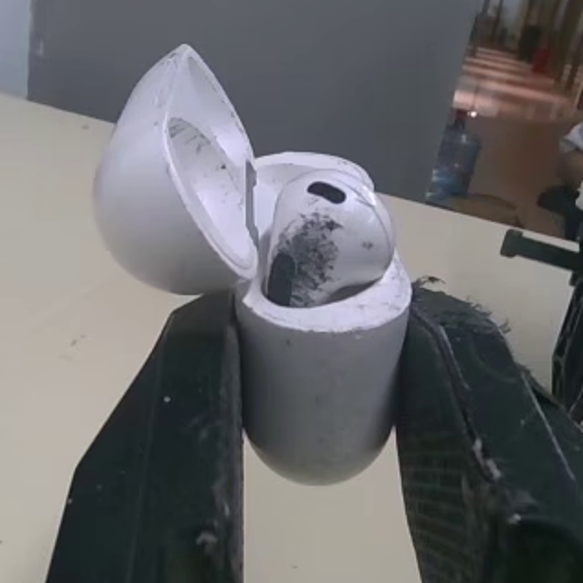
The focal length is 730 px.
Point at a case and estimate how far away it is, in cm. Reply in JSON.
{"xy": [312, 373], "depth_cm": 7.8}
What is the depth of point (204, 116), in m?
0.089
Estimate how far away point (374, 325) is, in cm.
7.7
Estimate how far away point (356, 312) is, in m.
0.078
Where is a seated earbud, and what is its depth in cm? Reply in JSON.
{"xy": [323, 228], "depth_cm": 8.1}
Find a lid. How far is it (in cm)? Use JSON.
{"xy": [164, 171], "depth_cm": 7.7}
